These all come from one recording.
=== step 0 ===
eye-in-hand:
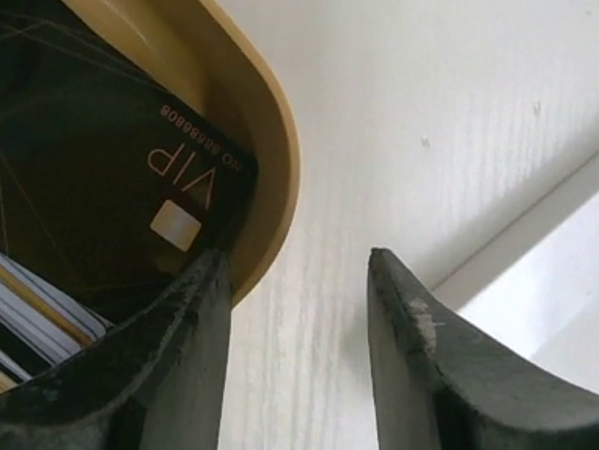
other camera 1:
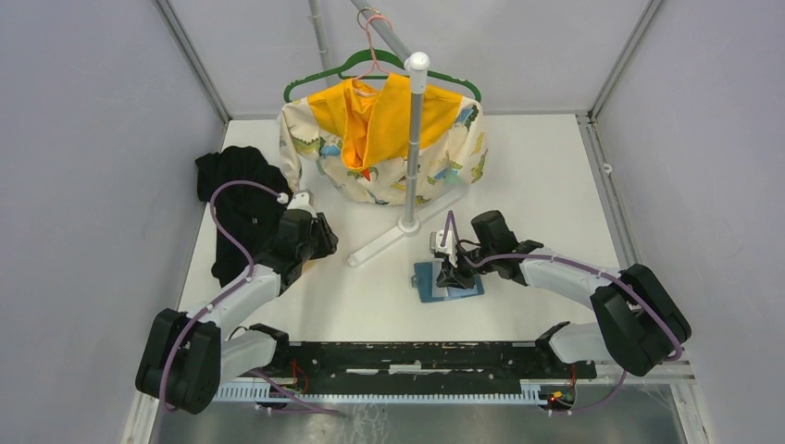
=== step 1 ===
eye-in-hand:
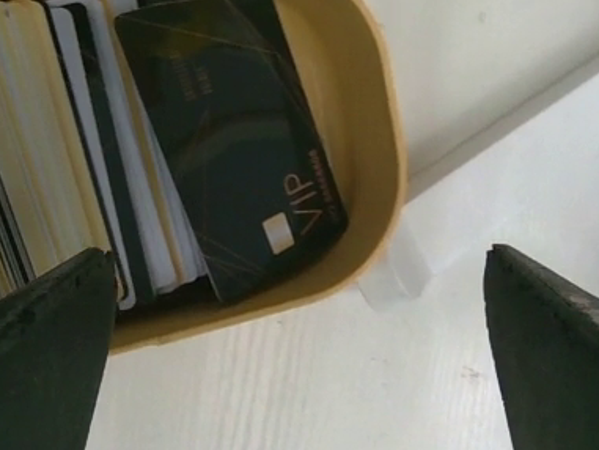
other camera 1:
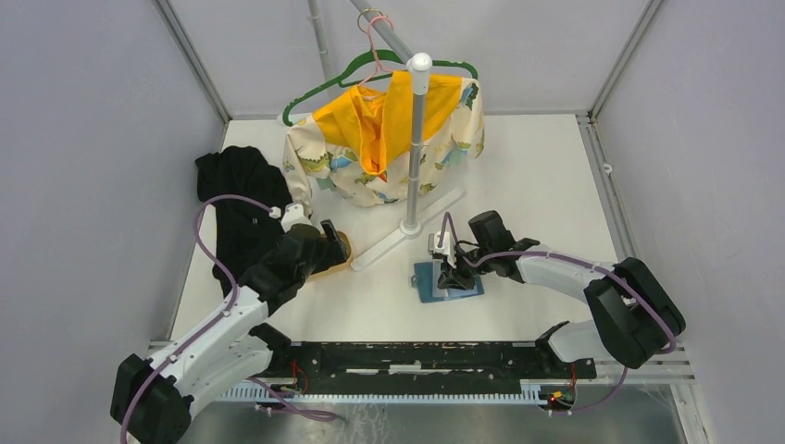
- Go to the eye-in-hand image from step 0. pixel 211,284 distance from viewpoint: 12.0 centimeters.
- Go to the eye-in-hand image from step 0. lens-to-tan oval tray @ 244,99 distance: 16.1 centimeters.
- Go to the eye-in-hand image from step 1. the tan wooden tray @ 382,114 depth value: 20.4 centimeters.
